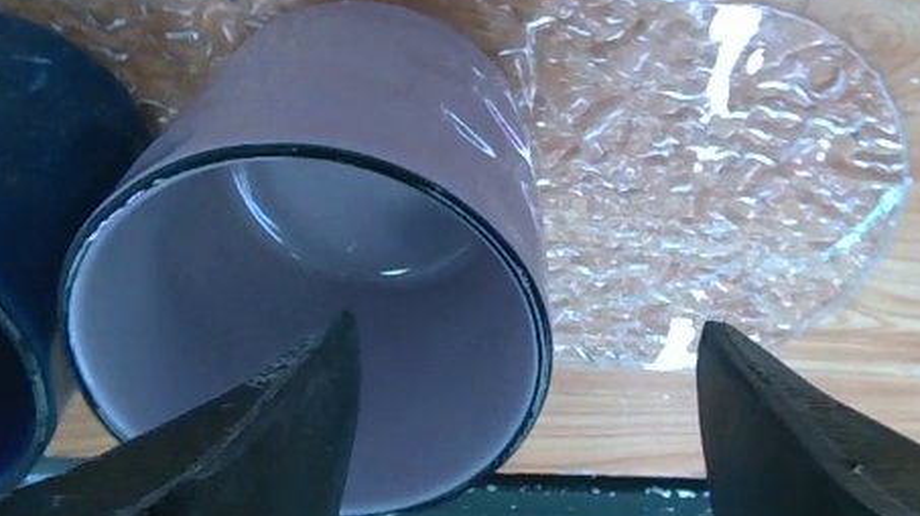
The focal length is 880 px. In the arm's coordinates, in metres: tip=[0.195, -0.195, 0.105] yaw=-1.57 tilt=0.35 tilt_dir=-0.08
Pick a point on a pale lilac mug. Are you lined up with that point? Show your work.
Pale lilac mug: at (325, 198)
Spot straight below the gripper: (526, 308)
Error right in the image ≈ -0.052 m
Error up in the image ≈ -0.022 m (as if seen from straight overhead; perspective puts the point's pixel above the landing spot)
Image right, in the arm's axes = (cos(yaw), sin(yaw)) = (cos(-1.57), sin(-1.57)) = (0.001, -1.000)
Image up, in the arm's axes = (-sin(yaw), cos(yaw)) = (1.000, 0.001)
Move = error right · image right + error up · image up = -0.052 · (0.001, -1.000) + (-0.022) · (1.000, 0.001) = (-0.022, 0.052) m
Target = tip + move = (0.195, -0.195) + (-0.022, 0.052) = (0.173, -0.143) m
Length of the move = √((-0.022)² + 0.052²) = 0.056 m
Lined up (within 0.02 m)? 0.056 ≥ 0.02, so no
